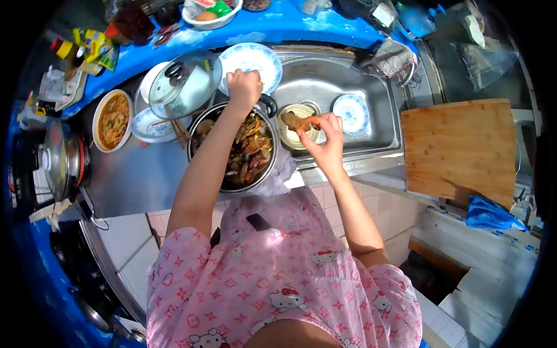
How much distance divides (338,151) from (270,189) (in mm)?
277

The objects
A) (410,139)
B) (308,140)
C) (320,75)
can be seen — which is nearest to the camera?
(308,140)

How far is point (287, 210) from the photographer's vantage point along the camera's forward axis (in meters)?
0.471

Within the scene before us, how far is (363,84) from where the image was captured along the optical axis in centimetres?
66.7

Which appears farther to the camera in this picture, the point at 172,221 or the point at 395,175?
the point at 395,175

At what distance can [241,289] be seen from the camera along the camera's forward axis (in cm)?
21.1

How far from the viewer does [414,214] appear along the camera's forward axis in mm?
1699

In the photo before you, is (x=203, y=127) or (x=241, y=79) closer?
(x=241, y=79)

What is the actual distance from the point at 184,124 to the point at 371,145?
76.7cm

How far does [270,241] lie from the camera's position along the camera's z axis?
32.8cm

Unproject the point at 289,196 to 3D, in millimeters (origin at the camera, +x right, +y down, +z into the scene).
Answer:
(47, 56, 576)

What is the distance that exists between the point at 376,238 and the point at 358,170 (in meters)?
0.345

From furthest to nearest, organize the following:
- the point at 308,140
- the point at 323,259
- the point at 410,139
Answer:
the point at 410,139 > the point at 308,140 > the point at 323,259

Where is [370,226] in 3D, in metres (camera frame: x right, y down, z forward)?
(0.205, 0.103, 0.333)

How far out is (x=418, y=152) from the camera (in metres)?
0.551

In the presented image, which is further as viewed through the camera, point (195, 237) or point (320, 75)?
point (320, 75)

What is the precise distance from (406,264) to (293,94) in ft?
8.202

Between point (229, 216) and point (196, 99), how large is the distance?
36.4 centimetres

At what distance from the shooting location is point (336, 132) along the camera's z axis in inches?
11.97

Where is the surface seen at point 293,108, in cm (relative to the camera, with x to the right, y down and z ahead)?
(7.2, -28.5, 67.2)

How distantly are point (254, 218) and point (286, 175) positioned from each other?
177 mm

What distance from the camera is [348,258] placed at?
0.269 metres

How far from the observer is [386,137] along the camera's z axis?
74.5 centimetres
